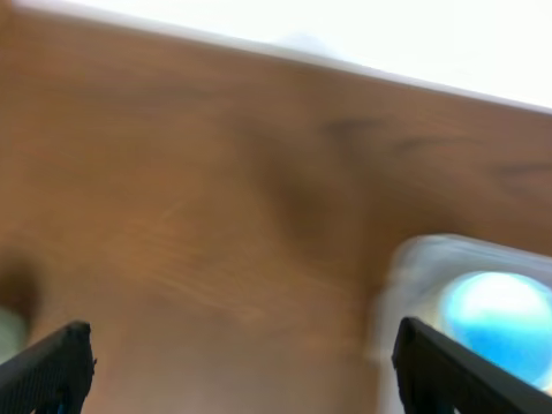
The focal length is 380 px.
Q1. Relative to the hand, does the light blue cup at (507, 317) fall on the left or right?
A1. Right.

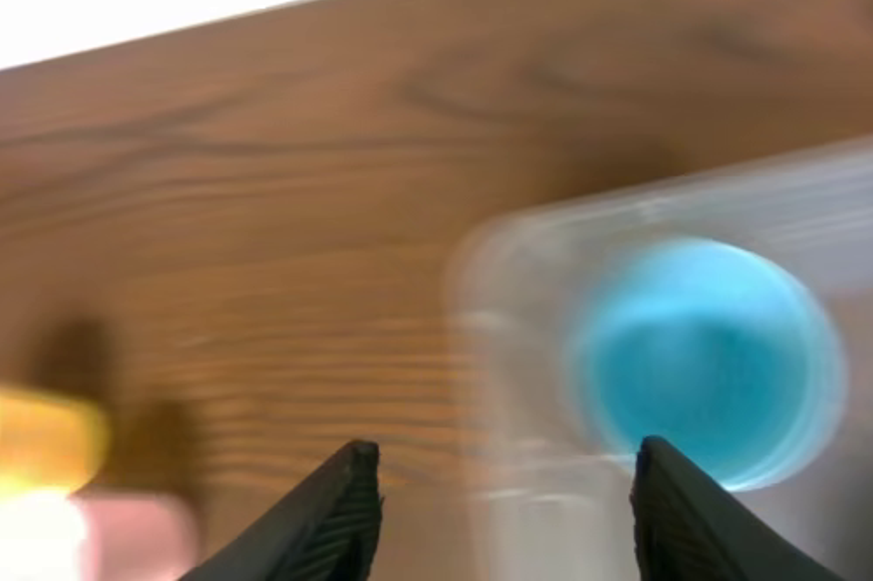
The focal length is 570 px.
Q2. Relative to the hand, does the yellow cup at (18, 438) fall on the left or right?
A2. Left.

